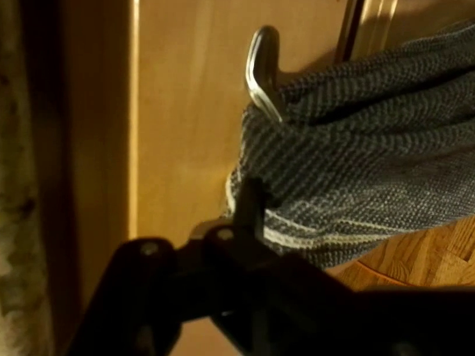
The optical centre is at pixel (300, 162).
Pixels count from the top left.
Question: Could you estimate the x, y, z coordinates of the curved metal handle relative to the camera? I'd like them in centimetres, and the axes are x forward, y left, z up.
Answer: (17.7, 1.6, 4.0)

